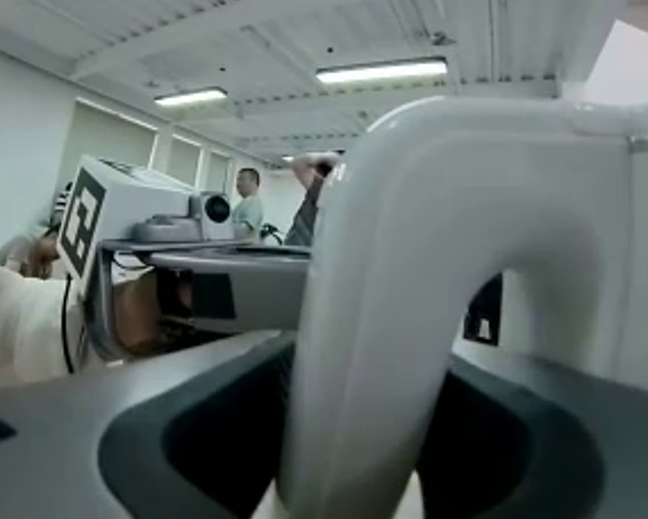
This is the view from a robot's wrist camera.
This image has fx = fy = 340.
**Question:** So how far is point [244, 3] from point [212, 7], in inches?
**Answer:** Approximately 14.7 in.

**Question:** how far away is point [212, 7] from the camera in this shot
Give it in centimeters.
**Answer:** The depth is 225.5 cm.

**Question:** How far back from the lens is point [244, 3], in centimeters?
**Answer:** Its depth is about 209.7 cm.

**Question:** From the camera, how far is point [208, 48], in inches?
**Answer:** Point [208, 48] sits about 116.0 in away.

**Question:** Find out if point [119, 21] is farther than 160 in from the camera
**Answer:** no

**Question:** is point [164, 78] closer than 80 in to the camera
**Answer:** no

